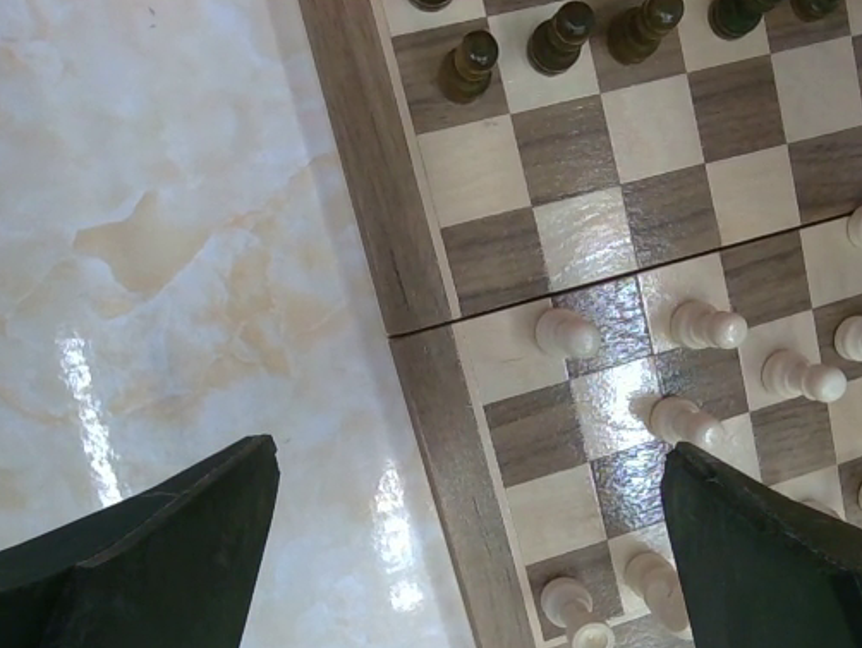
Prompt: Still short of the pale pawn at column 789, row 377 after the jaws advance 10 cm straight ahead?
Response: No

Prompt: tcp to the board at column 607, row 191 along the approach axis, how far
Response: 10.6 cm from the fingertips.

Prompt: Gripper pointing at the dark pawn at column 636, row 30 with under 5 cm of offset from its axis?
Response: No

